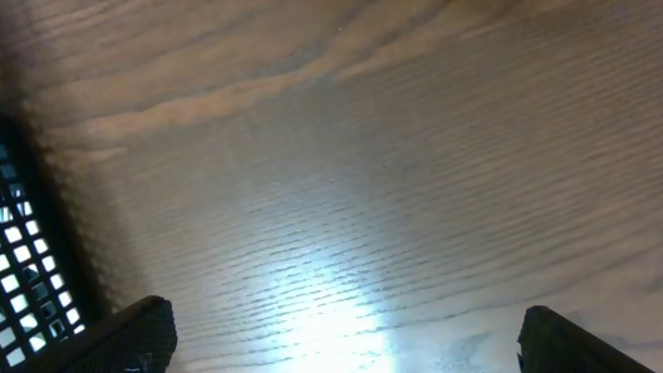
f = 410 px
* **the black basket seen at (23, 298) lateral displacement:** 7.1 in to the left
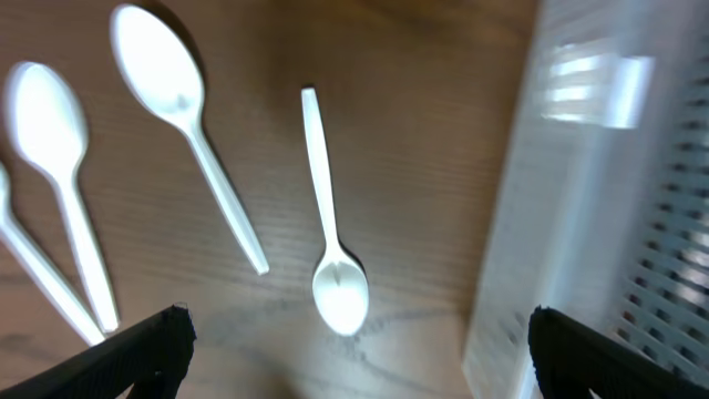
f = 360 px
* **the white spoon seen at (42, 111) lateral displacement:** 7.1 in to the left
